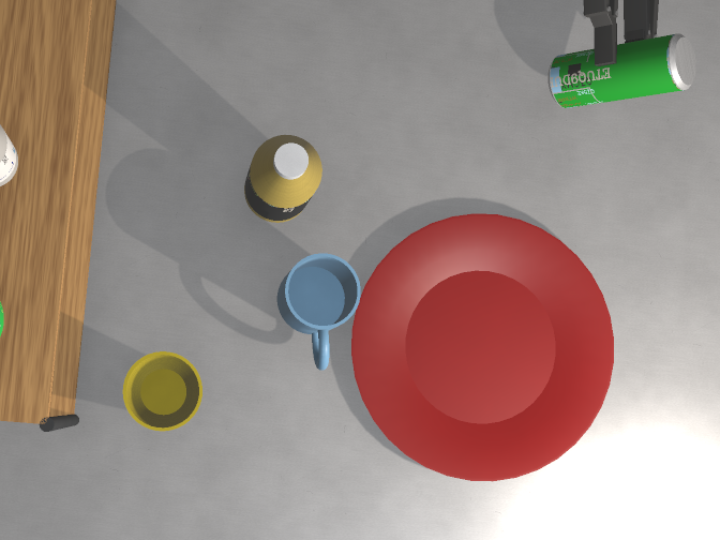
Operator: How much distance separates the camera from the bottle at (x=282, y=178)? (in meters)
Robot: 1.22
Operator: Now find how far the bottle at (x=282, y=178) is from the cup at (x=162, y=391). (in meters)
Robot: 0.26
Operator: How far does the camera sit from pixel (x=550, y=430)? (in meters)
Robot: 1.37
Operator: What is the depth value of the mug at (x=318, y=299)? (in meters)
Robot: 1.36
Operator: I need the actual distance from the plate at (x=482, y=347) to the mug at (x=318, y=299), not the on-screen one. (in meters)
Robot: 0.17
